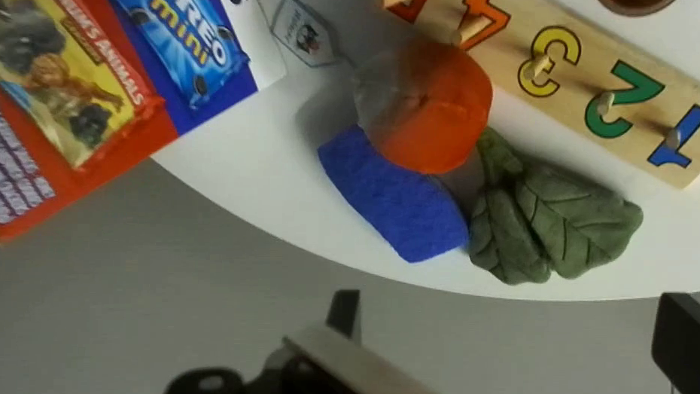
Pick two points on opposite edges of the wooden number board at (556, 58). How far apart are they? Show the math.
Actual size ≈ 5.5 cm
Edge pixels: (530, 105), (580, 16)
Apparent size = √((580 − 530)² + (105 − 16)²) = 102 px
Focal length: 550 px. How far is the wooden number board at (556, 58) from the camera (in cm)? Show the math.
Depth = focal length × actual size ÷ apparent size = 550 × 5.5 ÷ 102 = 29.7 cm
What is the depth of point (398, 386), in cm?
9.6
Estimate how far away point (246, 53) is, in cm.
36.1
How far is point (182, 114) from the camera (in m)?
0.313
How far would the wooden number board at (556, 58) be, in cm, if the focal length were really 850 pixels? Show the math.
Depth = focal length × actual size ÷ apparent size = 850 × 5.5 ÷ 102 = 45.8 cm
